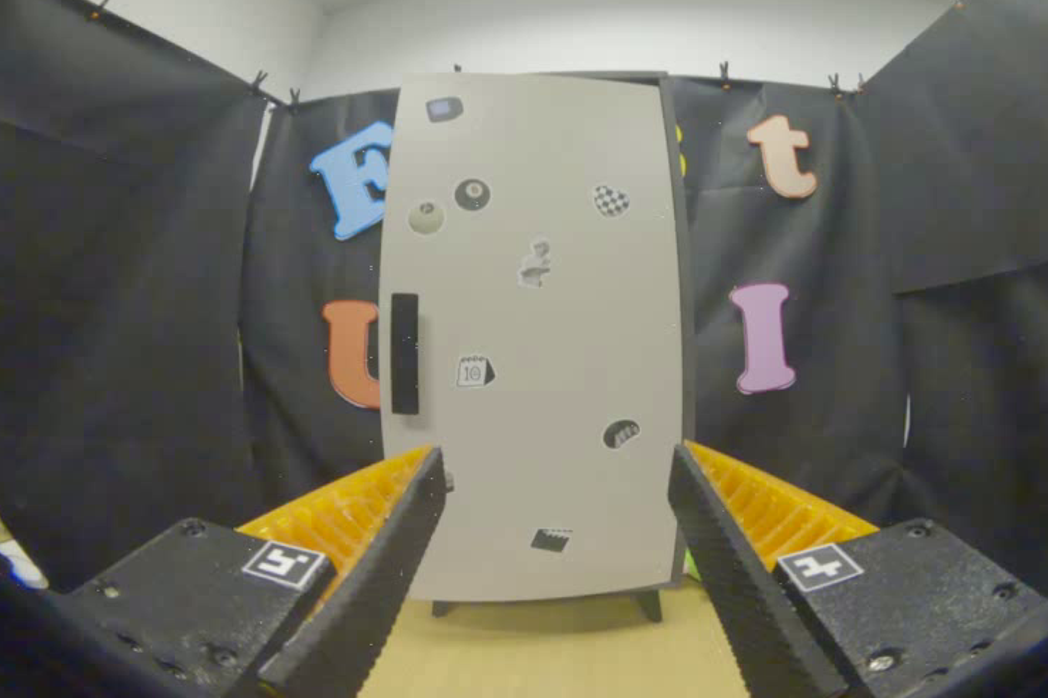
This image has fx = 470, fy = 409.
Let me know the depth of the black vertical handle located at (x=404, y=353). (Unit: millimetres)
483
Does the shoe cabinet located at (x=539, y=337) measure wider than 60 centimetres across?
nope
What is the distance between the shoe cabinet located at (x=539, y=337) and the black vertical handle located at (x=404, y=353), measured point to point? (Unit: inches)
6.0
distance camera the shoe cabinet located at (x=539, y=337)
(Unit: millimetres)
524
